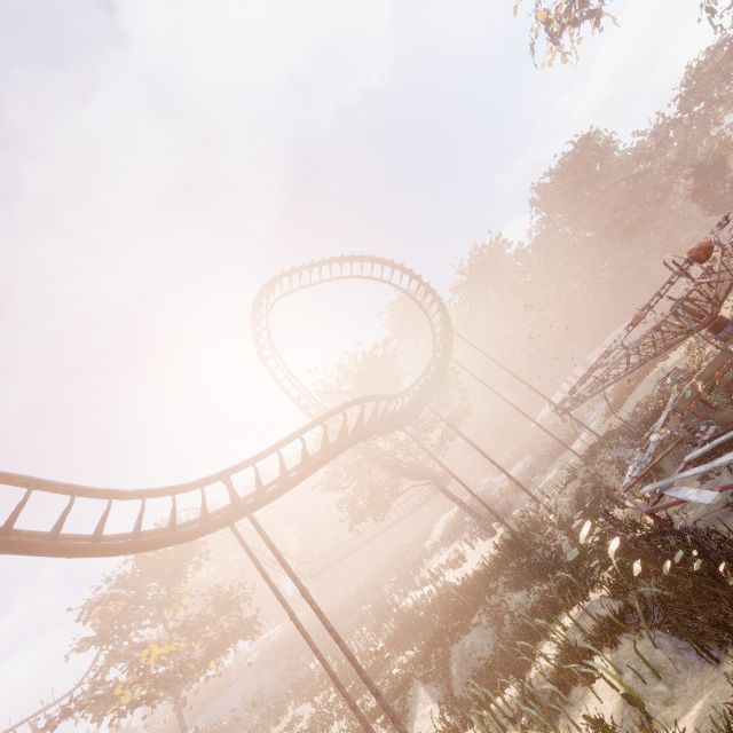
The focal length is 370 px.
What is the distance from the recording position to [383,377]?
114 ft

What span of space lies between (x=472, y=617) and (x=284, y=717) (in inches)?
771

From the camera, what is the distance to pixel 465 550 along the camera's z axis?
102 feet

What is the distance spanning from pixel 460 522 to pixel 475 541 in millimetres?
13439

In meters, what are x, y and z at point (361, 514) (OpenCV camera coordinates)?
(-0.44, 12.73, 31.45)

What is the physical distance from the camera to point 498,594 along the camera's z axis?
16281 mm

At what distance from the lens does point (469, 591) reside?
19078 millimetres

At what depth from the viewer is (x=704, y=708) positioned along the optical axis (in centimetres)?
546

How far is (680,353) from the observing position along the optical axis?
2364 cm

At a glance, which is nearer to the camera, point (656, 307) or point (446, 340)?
point (446, 340)

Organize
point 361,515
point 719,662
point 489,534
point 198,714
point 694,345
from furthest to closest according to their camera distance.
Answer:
1. point 198,714
2. point 361,515
3. point 489,534
4. point 694,345
5. point 719,662

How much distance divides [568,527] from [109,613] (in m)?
29.6

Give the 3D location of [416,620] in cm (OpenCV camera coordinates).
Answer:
(321, 1636, 2364)

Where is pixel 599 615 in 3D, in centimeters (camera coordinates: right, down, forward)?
(579, 619, 910)

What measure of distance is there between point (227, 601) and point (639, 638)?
24056 mm

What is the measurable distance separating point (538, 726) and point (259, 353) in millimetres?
21480

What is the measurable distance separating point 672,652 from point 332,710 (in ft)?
69.1

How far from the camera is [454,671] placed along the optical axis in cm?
1488

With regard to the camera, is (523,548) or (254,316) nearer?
(523,548)

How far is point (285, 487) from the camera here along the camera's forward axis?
39.1ft

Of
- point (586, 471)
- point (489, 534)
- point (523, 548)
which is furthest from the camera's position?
point (489, 534)

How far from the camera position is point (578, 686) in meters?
8.53

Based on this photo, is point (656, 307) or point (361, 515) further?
point (656, 307)
